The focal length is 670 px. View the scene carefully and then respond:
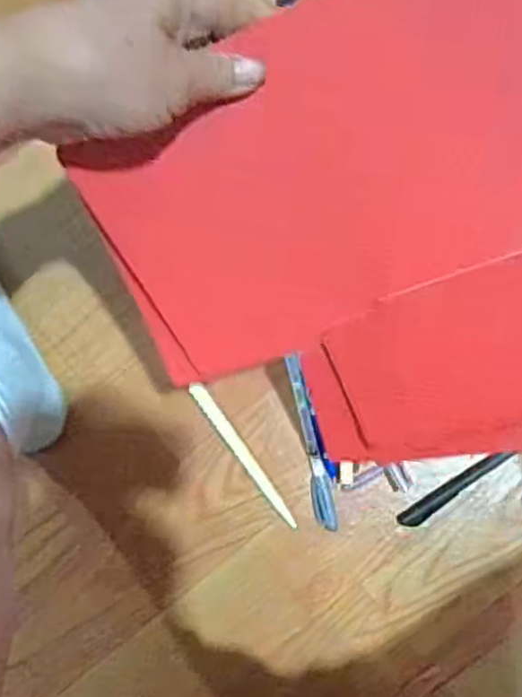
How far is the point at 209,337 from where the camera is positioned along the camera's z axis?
42.0cm

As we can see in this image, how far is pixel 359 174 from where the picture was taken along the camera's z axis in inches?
15.09

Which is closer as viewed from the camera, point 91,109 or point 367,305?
point 91,109

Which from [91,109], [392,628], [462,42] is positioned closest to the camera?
[91,109]

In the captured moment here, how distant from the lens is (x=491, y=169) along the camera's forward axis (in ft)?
1.20

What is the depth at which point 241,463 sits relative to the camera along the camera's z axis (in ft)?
1.68

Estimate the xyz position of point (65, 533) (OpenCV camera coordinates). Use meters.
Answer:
(-0.151, 0.146, 0.521)

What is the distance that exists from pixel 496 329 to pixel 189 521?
0.27 meters

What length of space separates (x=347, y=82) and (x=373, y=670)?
1.334ft

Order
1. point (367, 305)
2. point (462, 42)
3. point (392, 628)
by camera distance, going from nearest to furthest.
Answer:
point (462, 42) → point (367, 305) → point (392, 628)

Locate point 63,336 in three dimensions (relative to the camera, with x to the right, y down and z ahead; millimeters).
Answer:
(-148, -4, 534)

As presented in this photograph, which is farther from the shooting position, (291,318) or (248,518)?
(248,518)

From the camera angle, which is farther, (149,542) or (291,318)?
(149,542)

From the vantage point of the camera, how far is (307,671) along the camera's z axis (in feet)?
1.62

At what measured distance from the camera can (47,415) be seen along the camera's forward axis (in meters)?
0.47

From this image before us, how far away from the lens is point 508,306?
0.39 meters

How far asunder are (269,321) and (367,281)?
0.209 feet

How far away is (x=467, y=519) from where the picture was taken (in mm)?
501

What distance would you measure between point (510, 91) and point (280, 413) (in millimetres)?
264

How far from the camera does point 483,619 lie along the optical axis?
49.6cm

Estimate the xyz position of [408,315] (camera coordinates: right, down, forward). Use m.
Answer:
(0.088, -0.017, 0.398)

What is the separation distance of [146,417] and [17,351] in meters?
0.10

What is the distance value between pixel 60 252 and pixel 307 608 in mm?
329
